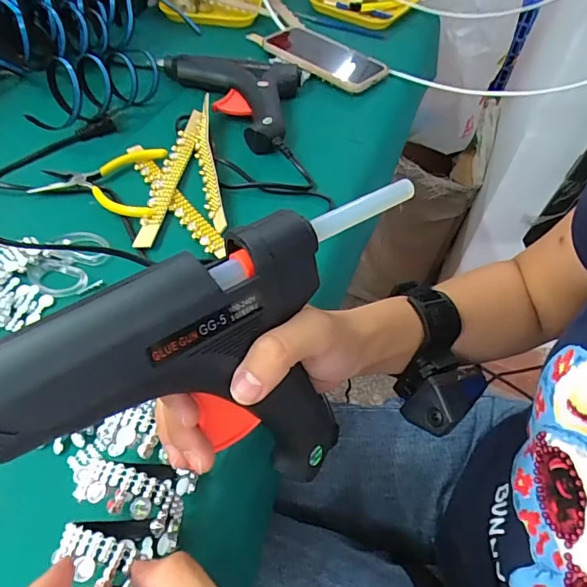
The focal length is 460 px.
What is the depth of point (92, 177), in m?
0.413
